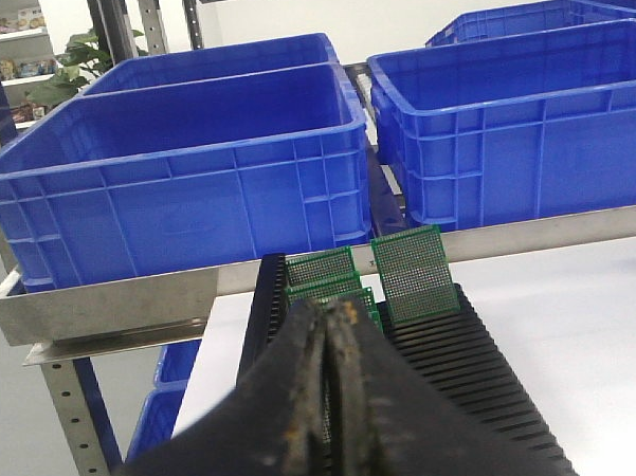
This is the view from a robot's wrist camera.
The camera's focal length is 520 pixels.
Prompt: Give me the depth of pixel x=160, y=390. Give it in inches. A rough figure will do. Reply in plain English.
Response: The z-distance from the camera to pixel x=160, y=390 is 39 in.

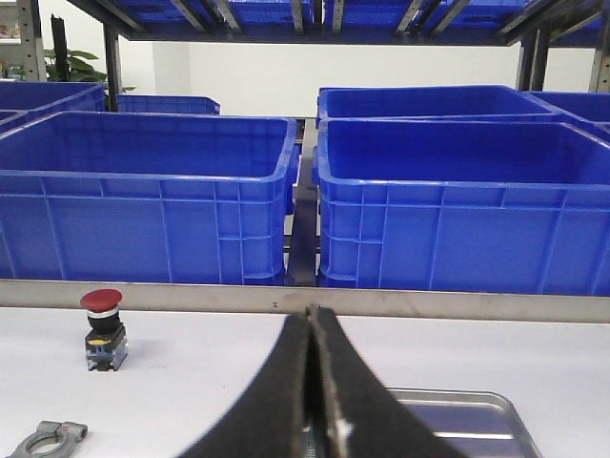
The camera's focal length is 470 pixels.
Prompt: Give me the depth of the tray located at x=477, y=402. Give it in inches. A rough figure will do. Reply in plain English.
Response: The z-distance from the camera to the tray located at x=477, y=402 is 17 in.

